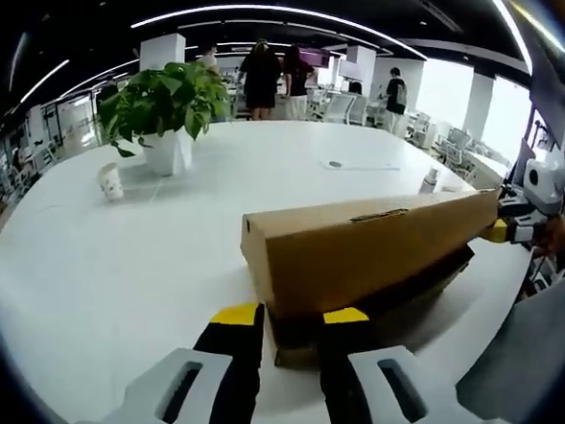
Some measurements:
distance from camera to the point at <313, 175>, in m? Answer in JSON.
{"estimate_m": 0.521}
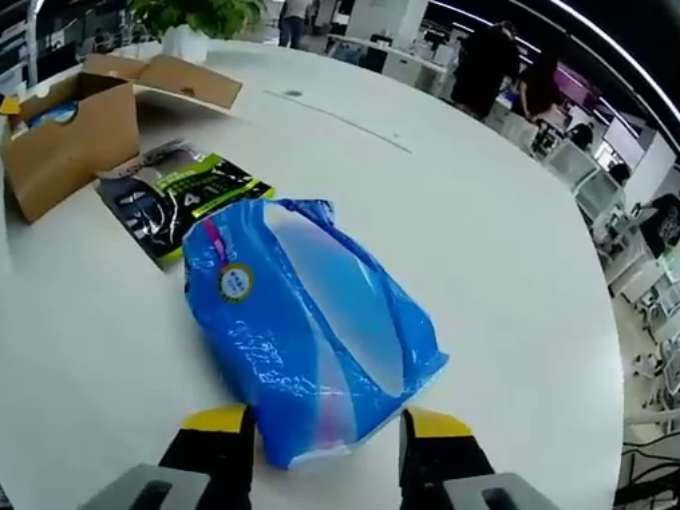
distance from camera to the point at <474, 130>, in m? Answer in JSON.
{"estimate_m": 0.669}
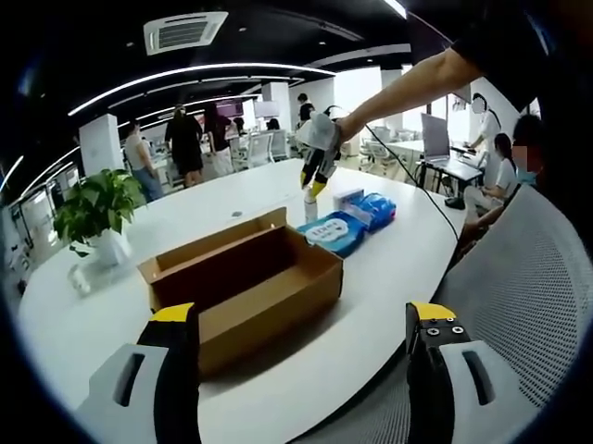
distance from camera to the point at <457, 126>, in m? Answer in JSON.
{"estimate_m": 2.978}
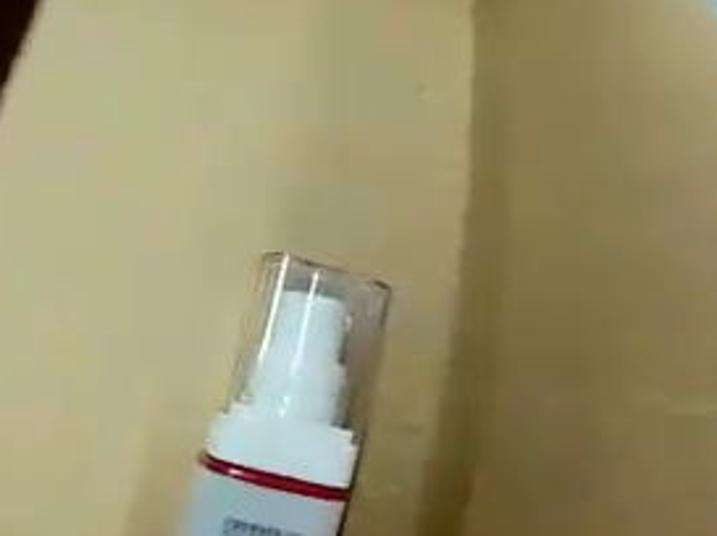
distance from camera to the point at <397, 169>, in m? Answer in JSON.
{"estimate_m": 0.145}
